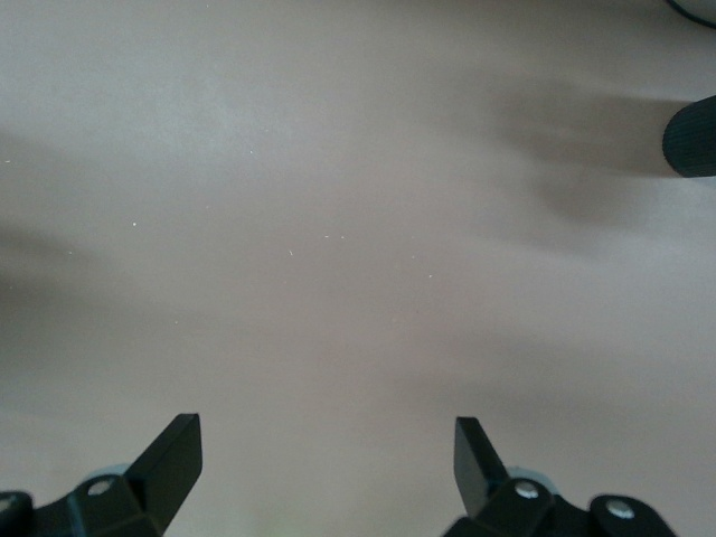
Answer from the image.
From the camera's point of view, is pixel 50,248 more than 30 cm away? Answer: yes
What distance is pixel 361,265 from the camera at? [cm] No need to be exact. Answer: 59
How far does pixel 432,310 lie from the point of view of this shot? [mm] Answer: 599
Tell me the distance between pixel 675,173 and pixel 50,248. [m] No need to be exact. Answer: 0.85
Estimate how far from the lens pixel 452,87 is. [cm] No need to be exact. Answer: 55
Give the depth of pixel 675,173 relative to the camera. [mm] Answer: 561
